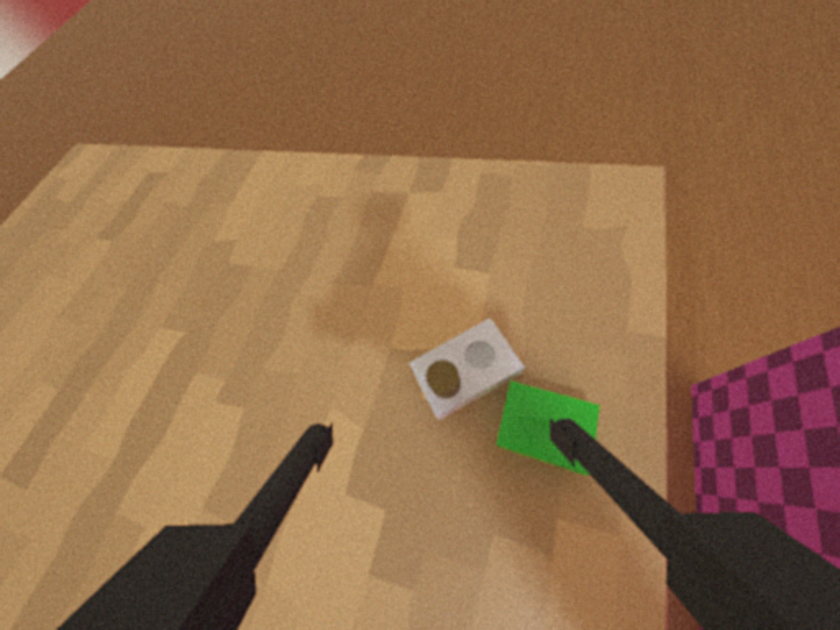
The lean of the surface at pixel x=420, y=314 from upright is 90°.
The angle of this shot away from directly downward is 27°.
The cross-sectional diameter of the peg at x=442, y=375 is 25 mm.
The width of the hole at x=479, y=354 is 25 mm.
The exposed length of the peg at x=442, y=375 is 24 mm.
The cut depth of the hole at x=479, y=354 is 10 mm.
